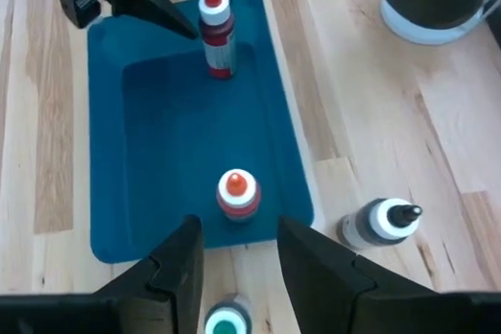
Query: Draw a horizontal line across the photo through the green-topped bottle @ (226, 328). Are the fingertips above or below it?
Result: In the photo, the fingertips are above the green-topped bottle @ (226, 328).
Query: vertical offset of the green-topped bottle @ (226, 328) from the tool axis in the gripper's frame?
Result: You'd move 0.109 meters down.
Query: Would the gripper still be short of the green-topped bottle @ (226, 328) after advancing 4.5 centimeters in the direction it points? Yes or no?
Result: yes
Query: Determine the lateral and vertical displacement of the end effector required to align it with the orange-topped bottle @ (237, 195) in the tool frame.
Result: You'd move 0.008 meters right and 0.036 meters down.
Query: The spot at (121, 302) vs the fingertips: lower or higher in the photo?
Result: In the photo, the spot at (121, 302) appears lower than the fingertips.
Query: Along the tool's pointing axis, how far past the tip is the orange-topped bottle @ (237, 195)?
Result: About 0.105 meters along the axis.
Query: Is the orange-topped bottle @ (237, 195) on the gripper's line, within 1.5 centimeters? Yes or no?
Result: no
